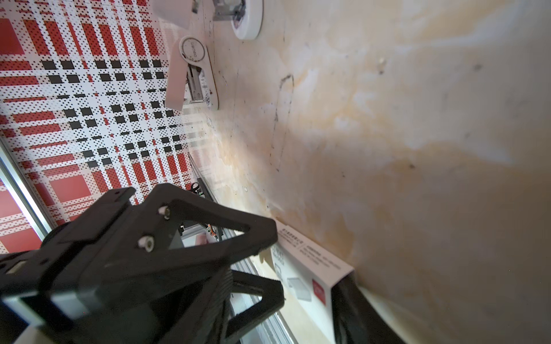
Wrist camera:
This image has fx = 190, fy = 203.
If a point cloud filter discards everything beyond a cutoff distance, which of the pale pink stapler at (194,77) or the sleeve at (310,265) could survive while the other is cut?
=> The sleeve.
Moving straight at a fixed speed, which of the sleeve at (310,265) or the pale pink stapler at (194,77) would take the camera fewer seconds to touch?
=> The sleeve.
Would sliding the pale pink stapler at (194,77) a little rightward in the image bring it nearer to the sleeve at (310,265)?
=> Yes.
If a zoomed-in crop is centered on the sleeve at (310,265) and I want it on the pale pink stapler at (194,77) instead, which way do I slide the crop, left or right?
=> Left.
